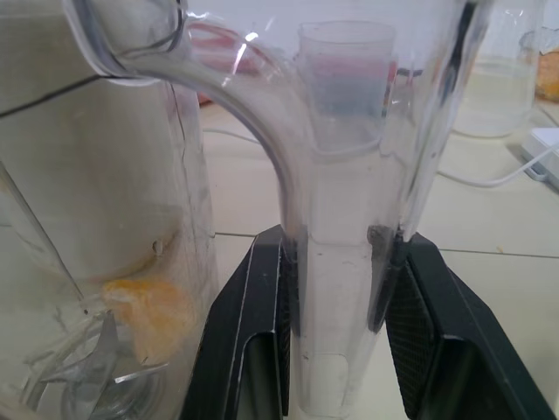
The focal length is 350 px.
Which is nearer to the camera, would you say: the spot at pixel x=429, y=242 or the spot at pixel x=507, y=247? Return JSON. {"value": "spot at pixel x=429, y=242"}
how far away is the spot at pixel x=230, y=291 from the camera in this shot
In inches, please. A rough figure will do. Return JSON. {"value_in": 3}
Pick the farther one: the spot at pixel x=423, y=298 or the spot at pixel x=518, y=191. Return JSON. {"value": "spot at pixel x=518, y=191"}
Give the depth of the spot at pixel x=384, y=302 relative to the camera. In inches, please. A rough figure will do. Return JSON. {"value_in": 3}
Can you estimate how far the spot at pixel x=518, y=191 is from the spot at pixel x=429, y=242? In inches, please. A rough figure will do. Return JSON. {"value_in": 11}
What is the distance between the camera and the spot at pixel x=475, y=262? In inches, please. A rough figure will do. Return JSON. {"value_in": 9}
